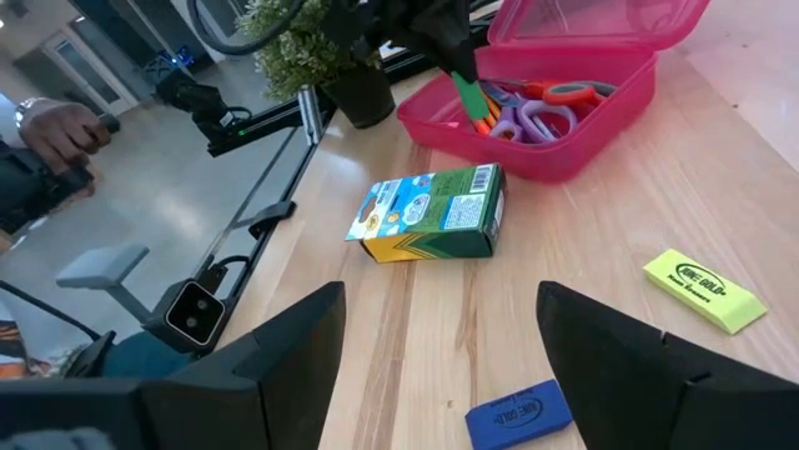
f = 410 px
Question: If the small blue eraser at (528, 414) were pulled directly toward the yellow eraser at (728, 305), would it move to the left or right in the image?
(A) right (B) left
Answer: A

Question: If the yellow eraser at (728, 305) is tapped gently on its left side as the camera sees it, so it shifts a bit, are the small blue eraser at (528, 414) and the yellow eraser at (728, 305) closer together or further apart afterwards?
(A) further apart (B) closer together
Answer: A

